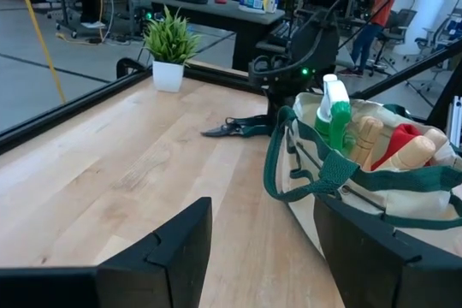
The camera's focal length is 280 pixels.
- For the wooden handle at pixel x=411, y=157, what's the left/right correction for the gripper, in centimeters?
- right 12.8 cm
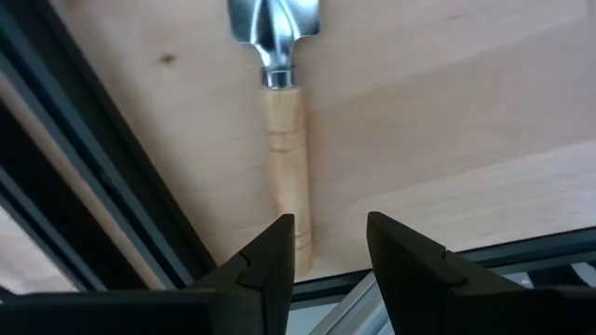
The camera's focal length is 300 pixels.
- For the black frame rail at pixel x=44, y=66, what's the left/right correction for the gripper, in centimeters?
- left 11.2 cm
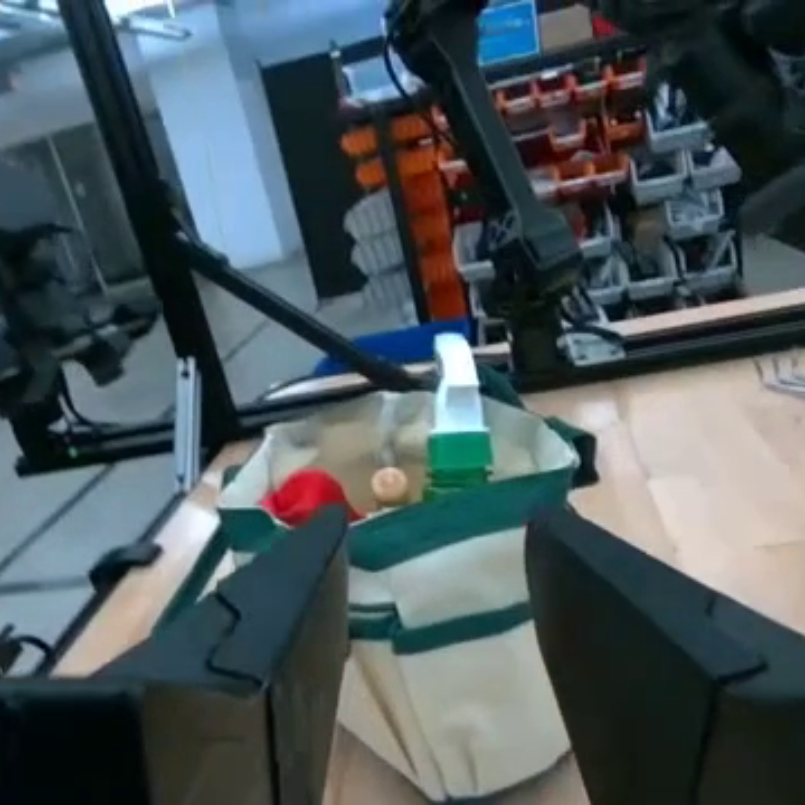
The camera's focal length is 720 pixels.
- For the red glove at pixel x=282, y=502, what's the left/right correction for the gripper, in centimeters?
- left 4.9 cm
